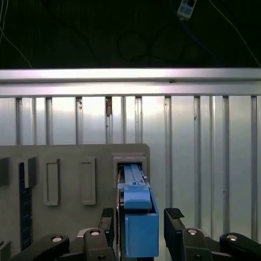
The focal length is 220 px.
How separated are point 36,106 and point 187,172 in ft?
0.73

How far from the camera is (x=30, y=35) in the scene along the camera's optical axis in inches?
42.84

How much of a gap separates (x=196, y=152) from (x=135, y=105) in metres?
0.10

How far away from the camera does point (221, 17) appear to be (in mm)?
1125

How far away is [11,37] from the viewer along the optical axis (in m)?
1.08

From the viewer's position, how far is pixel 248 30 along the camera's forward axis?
1.13m

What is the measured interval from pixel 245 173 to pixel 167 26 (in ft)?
3.30

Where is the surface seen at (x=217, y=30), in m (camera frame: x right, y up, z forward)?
(0.453, 0.521, 1.125)

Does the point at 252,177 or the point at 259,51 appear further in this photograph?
the point at 259,51

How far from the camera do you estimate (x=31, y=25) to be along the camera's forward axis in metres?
1.09

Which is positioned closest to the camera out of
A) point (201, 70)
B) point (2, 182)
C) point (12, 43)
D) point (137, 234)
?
point (137, 234)

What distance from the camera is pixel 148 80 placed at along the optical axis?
0.29m

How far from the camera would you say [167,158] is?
295 millimetres

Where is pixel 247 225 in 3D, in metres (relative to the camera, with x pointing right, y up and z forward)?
(0.163, -0.133, 0.299)

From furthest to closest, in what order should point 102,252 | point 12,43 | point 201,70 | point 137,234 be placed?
point 12,43, point 201,70, point 137,234, point 102,252

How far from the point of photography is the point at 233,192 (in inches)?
11.74

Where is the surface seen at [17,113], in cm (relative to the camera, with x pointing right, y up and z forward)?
(-15.3, 2.3, 28.7)

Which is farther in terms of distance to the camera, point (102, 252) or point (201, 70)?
point (201, 70)

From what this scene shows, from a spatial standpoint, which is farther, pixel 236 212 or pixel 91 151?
pixel 236 212

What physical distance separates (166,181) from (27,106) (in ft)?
0.70

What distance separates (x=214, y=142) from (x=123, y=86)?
14.5 cm

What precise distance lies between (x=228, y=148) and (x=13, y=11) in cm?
124.8

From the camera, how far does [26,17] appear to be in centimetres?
108.8
